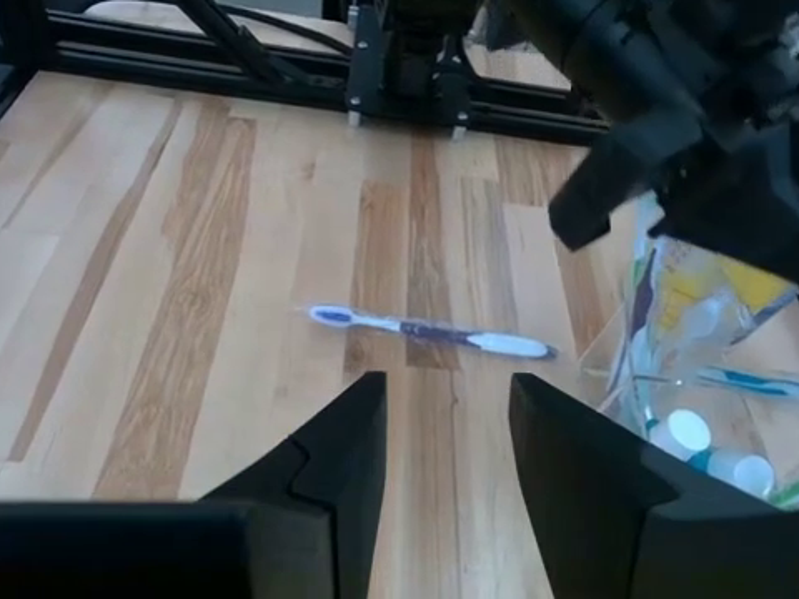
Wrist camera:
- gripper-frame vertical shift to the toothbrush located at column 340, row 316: down: 93 mm
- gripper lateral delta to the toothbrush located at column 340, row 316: left: 52 mm
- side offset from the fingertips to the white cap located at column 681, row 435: right: 134 mm
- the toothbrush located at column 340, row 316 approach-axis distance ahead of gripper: 268 mm
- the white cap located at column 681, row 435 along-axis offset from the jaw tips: 136 mm
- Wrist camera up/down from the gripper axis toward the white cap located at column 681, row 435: down
